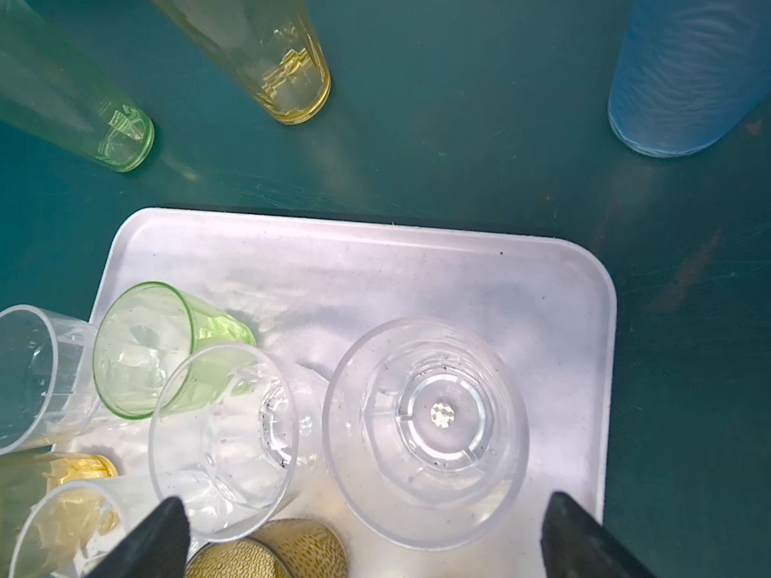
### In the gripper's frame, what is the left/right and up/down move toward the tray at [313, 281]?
left: 3.2 centimetres, down: 3.5 centimetres

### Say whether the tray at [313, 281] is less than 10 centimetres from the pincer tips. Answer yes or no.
no

